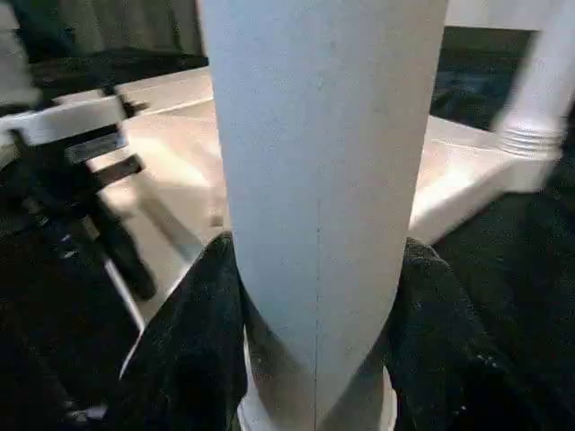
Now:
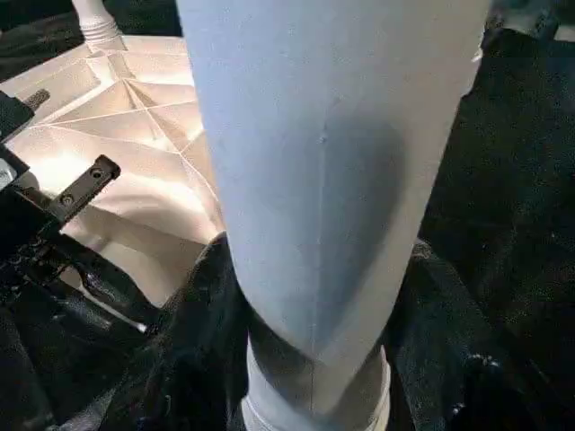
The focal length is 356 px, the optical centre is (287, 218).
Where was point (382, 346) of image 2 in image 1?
on the gripper
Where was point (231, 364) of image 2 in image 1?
on the gripper
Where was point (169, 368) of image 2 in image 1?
on the gripper
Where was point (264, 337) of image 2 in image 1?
on the gripper
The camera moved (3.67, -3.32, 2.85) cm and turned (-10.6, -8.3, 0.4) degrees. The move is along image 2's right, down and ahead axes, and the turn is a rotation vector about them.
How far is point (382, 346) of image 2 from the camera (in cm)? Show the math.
In image 1: it moves with the camera, so can't triangulate
Estimated depth ≈ 8.3 cm
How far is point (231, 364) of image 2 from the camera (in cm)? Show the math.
In image 1: it moves with the camera, so can't triangulate
Estimated depth ≈ 6.7 cm
